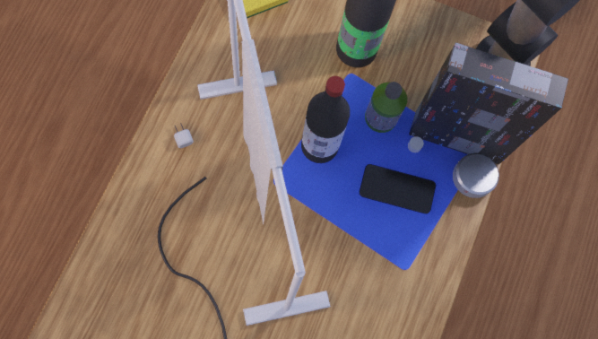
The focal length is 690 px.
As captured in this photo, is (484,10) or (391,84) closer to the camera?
(391,84)

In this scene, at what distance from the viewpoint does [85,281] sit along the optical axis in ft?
4.246

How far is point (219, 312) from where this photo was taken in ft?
4.218

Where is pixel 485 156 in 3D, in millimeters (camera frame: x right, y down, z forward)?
(367, -25, 1371)

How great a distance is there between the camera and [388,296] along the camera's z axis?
131.8 centimetres

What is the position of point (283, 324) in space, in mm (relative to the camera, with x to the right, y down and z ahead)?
(-28, 289, 1292)

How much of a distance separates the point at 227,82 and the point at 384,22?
34.3 centimetres

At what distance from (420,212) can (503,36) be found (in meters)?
0.369

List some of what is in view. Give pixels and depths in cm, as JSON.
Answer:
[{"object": "bottle", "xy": [367, 13], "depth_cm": 124.4}]

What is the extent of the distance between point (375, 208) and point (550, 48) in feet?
4.032

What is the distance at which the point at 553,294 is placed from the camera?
204.4cm

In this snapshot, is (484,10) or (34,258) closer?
(34,258)

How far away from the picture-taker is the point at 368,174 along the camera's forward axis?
137.5cm

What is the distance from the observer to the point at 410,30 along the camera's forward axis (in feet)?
4.875

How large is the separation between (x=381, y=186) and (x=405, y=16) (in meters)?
0.388

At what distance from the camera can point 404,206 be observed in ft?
4.462

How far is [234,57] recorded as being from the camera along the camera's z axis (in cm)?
128.8
